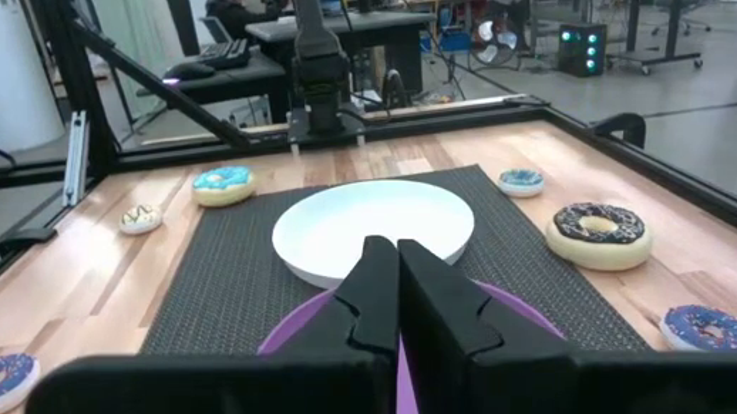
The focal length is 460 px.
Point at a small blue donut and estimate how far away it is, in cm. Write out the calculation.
Location: (231, 175)
Endpoints: (193, 185), (250, 171)
Size in pixels = √((250 - 193)² + (185 - 171)²) = 59 px
Physical size ≈ 7.3 cm
Distance from the camera = focal length · physical size / size in pixels = 460 · 7.3 / 59 = 56.9 cm
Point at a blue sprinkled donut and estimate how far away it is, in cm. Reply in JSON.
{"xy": [699, 329], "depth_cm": 29.6}
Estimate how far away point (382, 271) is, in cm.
8.6
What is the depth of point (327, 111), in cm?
74.8
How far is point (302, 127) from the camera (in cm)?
78.8
